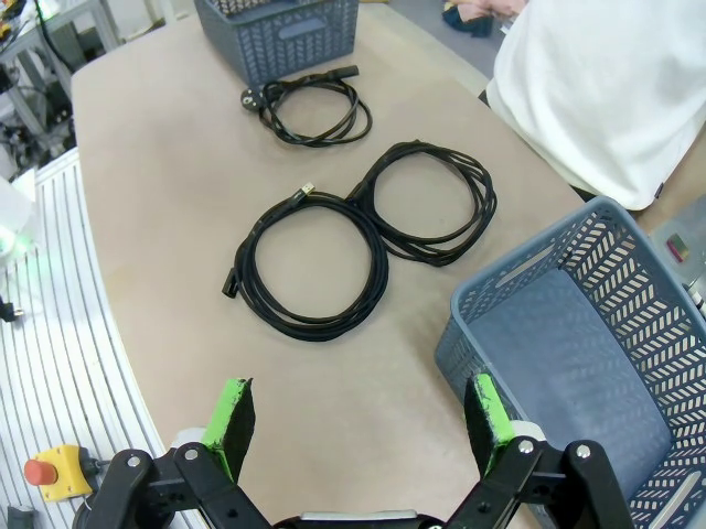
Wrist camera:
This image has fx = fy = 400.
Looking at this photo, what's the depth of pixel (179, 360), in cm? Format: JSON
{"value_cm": 38.8}
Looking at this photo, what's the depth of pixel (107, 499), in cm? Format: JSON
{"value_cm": 6.8}
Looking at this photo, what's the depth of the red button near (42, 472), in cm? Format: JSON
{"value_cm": 35.5}
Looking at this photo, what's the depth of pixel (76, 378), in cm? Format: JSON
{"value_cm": 50.2}
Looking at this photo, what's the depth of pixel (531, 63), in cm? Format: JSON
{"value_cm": 45.3}
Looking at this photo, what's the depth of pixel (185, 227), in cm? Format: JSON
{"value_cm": 45.9}
